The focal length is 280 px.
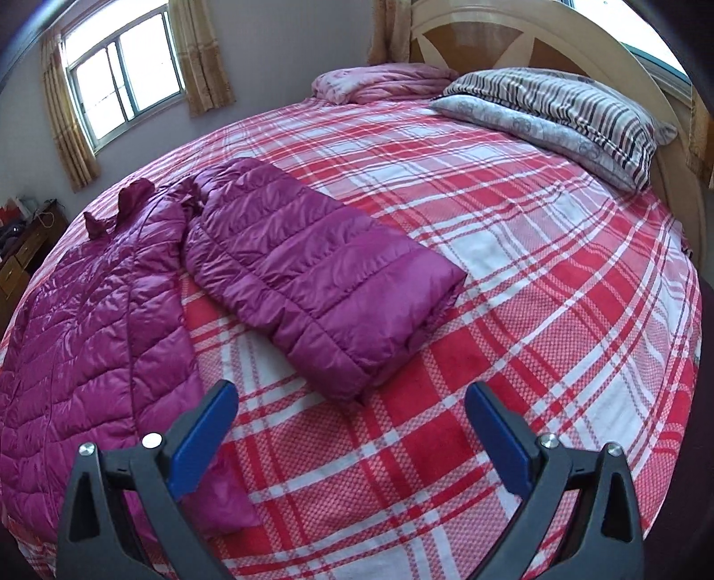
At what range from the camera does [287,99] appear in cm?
148.1

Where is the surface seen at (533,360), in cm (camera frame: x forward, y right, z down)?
(13.2, 10.9, 3.2)

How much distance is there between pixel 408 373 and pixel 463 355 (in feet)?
0.113

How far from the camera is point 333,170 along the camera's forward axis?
0.305m

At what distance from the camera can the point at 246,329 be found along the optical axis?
175 millimetres

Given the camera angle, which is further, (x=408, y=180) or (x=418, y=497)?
(x=408, y=180)

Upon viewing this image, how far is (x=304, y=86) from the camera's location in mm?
1446

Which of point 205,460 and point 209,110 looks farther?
point 209,110

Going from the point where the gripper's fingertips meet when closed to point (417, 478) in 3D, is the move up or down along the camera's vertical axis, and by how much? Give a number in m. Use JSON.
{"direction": "down", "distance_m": 0.048}

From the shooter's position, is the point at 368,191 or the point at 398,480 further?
the point at 368,191

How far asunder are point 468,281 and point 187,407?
19.7cm

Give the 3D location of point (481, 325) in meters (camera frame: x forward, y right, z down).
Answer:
(0.157, 0.083, 0.012)

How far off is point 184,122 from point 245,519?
215.6cm

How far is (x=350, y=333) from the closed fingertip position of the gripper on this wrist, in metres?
0.023

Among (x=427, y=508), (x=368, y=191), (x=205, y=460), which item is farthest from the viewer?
(x=368, y=191)

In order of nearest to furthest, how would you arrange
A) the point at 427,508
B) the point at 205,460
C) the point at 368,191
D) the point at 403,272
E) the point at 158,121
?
the point at 205,460 < the point at 427,508 < the point at 403,272 < the point at 368,191 < the point at 158,121

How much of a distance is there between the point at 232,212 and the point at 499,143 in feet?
1.381

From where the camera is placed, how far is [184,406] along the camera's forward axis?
130mm

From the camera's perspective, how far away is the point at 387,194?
9.90 inches

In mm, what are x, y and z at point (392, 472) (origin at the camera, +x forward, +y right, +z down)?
(116, 21, 82)

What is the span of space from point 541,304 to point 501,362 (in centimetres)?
5.8

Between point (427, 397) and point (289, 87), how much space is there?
2.077 meters

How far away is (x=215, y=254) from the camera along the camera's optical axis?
8.00 inches

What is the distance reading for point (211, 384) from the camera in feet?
0.504

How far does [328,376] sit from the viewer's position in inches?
5.00

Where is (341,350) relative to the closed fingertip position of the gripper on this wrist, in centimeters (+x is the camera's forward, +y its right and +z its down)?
(0.1, -0.5, -1.5)

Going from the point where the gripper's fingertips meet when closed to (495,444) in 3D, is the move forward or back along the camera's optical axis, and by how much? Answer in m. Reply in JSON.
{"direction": "back", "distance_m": 0.051}
